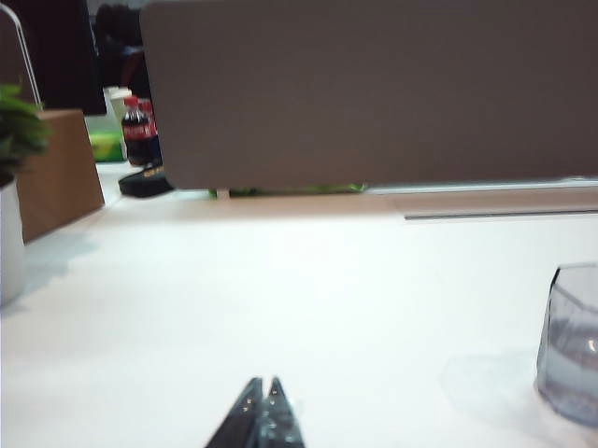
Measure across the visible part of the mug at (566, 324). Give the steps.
Actual span ≈ 11.9 cm
Edge pixels: (566, 265), (566, 418)
Span in pixels = 418 - 265 = 153 px
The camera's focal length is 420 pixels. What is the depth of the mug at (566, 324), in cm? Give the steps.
Distance from the camera = focal length × actual span / span in pixels = 420 × 11.9 / 153 = 32.7 cm
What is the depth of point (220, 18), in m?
0.703
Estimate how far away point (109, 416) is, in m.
0.346
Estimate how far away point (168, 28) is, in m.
0.712
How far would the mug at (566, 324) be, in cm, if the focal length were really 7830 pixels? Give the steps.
Distance from the camera = focal length × actual span / span in pixels = 7830 × 11.9 / 153 = 609.0 cm
